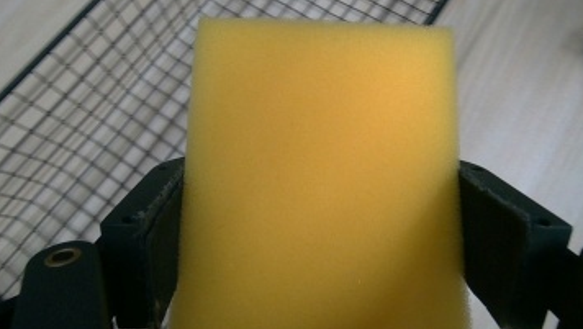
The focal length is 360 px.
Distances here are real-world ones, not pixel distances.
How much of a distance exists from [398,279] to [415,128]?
0.035 meters

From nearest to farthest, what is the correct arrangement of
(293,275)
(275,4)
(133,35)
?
1. (293,275)
2. (133,35)
3. (275,4)

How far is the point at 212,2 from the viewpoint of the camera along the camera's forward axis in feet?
0.852

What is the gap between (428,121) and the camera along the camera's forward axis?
3.34 inches

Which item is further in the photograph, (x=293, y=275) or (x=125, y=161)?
(x=125, y=161)

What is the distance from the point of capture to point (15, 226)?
21.9cm

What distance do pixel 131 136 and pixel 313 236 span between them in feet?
0.635

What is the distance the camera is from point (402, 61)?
0.280 feet

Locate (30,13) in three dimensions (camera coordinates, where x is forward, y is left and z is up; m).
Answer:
(0.257, 0.196, 0.113)

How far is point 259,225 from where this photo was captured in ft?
0.263

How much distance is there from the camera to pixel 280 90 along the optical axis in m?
0.083

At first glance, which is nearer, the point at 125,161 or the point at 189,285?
the point at 189,285

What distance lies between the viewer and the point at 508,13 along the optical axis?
0.847 feet

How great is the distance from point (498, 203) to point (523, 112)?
206 millimetres

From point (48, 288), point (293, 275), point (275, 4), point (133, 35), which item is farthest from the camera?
point (275, 4)

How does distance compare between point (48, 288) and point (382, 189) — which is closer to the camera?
point (48, 288)

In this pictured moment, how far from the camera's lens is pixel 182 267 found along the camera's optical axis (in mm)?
81

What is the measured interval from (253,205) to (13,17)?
0.957 ft

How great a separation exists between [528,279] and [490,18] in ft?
0.817

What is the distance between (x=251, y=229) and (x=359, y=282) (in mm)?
27

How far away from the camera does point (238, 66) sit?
83mm

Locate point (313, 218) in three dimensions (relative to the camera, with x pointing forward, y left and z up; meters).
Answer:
(0.081, -0.005, -0.012)

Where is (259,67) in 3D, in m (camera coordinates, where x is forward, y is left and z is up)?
(0.084, 0.008, 0.023)
